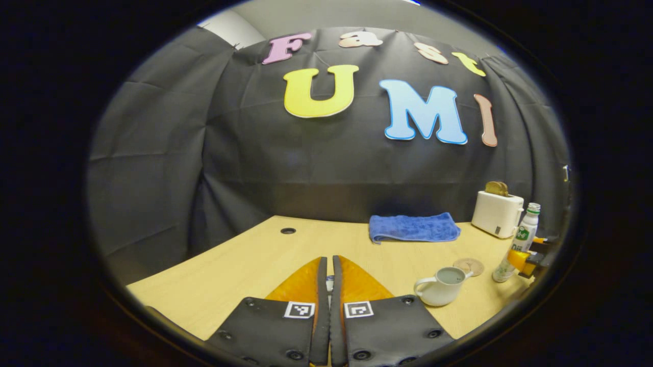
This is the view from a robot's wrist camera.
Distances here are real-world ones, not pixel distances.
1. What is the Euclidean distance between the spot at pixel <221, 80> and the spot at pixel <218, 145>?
21.6 inches
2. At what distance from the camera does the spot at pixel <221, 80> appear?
25.6 inches
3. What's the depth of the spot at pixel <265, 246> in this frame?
17.6 inches
